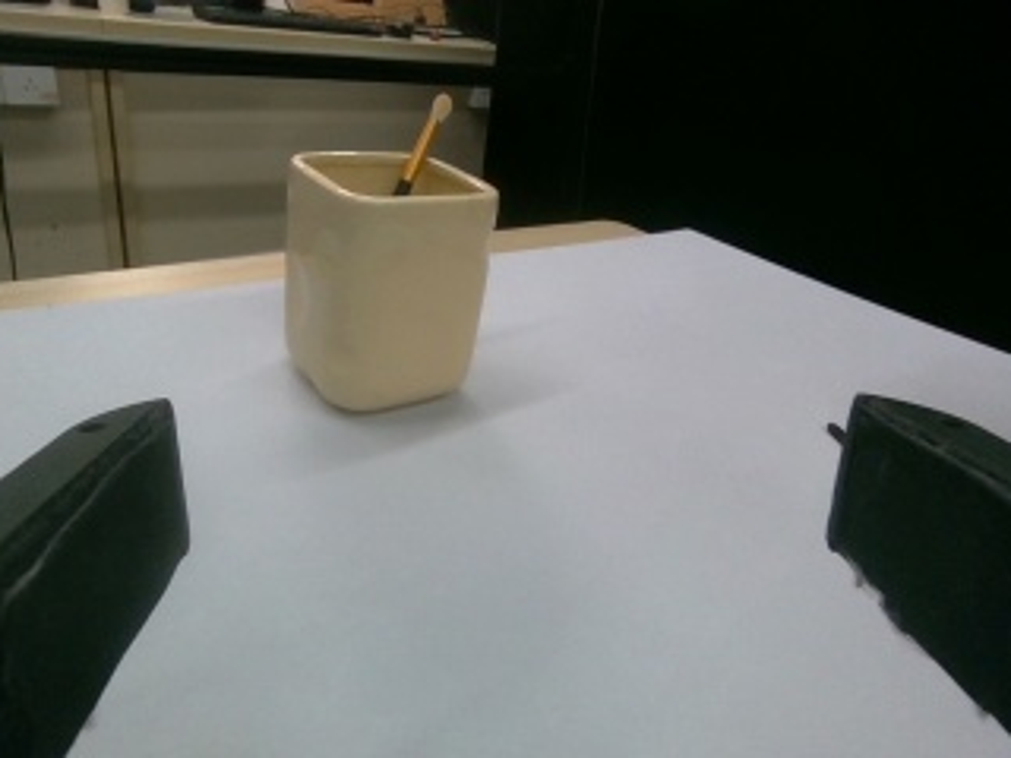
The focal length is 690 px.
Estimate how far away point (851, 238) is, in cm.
110.0
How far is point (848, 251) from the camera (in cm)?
110.8
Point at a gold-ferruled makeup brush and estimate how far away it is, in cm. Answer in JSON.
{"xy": [440, 108], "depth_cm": 35.3}
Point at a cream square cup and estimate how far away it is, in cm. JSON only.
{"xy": [387, 254], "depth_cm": 28.9}
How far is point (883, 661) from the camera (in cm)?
23.9
